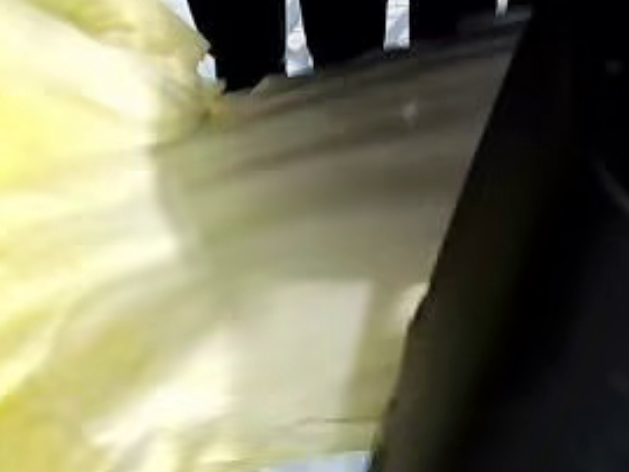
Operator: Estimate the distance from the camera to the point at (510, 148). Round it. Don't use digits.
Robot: six centimetres
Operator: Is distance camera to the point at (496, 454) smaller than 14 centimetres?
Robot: yep
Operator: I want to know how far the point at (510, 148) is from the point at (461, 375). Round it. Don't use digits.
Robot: two centimetres
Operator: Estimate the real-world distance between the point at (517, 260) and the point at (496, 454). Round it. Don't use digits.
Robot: two centimetres
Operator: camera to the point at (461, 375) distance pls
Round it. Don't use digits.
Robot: seven centimetres
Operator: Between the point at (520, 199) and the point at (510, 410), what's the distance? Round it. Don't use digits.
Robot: two centimetres
